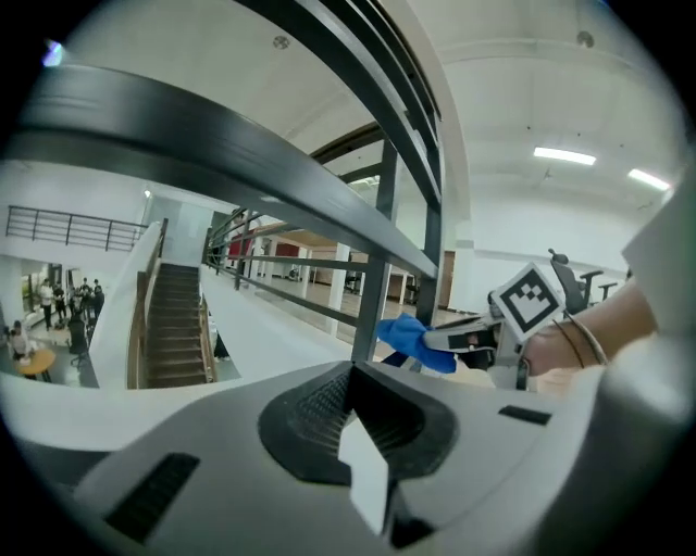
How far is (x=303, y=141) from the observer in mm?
3161

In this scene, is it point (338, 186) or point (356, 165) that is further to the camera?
point (356, 165)

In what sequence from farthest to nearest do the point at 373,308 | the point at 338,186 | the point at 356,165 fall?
the point at 356,165 > the point at 373,308 > the point at 338,186

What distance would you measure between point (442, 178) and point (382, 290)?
35.8cm

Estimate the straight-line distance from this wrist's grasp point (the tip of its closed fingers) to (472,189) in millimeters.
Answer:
4744

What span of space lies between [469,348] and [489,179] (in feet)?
15.43

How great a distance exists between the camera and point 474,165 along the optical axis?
265.4 cm

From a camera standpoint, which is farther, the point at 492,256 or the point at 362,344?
the point at 492,256

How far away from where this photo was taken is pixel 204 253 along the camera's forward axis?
410.7 cm

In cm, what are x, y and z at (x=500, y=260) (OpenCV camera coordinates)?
(330.3, -43.6, 287.5)

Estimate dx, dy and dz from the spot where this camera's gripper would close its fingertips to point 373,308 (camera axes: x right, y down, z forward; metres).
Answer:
(0.056, 0.031, 0.353)

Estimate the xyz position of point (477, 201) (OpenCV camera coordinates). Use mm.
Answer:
(2981, -1850, 3082)

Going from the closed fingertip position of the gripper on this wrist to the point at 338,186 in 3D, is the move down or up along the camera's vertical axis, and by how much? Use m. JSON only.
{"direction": "up", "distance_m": 0.141}

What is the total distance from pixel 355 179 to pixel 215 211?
303.56 inches

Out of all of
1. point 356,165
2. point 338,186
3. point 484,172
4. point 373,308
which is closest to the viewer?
point 338,186

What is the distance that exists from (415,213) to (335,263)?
4.32 meters

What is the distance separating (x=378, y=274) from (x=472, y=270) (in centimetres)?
387.3

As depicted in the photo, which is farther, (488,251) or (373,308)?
(488,251)

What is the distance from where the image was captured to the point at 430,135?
31.8 centimetres

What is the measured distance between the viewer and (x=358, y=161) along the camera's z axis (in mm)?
3627

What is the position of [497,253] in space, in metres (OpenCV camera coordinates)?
(3.249, -0.584, 2.915)

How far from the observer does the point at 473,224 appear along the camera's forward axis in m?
3.18

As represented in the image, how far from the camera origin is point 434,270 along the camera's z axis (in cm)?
33.8

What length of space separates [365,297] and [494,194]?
4486 mm

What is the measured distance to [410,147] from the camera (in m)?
0.21

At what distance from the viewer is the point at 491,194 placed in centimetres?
286.9
